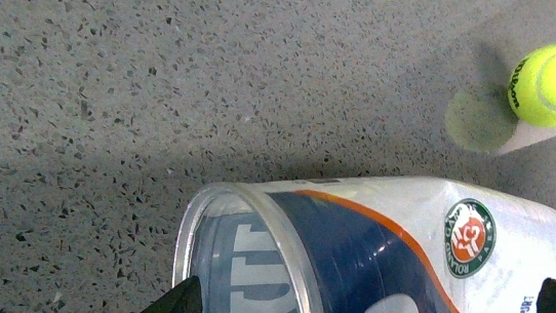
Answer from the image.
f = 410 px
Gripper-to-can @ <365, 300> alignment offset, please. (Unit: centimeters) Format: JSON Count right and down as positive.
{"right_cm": 0.1, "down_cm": 0.4}
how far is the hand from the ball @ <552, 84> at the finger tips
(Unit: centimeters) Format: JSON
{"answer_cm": 30.9}
